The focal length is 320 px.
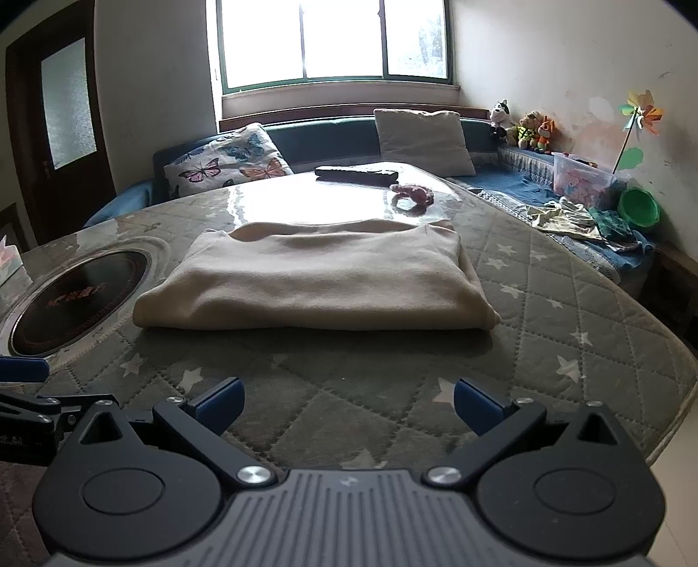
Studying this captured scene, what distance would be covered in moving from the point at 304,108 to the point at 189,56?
901 millimetres

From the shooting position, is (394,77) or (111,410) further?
(394,77)

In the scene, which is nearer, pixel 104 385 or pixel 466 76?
pixel 104 385

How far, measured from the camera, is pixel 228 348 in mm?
217

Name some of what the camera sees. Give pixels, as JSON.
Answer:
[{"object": "blown-out window", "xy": [336, 39]}]

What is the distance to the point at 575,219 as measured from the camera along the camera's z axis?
1125 millimetres

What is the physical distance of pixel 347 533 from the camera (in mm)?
43

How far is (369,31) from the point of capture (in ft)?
6.699

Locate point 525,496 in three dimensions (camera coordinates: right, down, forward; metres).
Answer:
(0.033, 0.036, 0.045)

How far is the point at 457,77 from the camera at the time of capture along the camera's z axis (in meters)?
2.325

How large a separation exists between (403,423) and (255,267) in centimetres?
16.7

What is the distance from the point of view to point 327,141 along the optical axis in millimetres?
1755

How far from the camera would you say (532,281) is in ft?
0.869

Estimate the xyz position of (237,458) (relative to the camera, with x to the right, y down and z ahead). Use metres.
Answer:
(-0.024, 0.034, 0.063)

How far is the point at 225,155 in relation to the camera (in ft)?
4.795

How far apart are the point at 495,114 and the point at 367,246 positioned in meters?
2.349

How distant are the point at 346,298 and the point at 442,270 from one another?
0.238 ft

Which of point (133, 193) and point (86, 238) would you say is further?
point (133, 193)
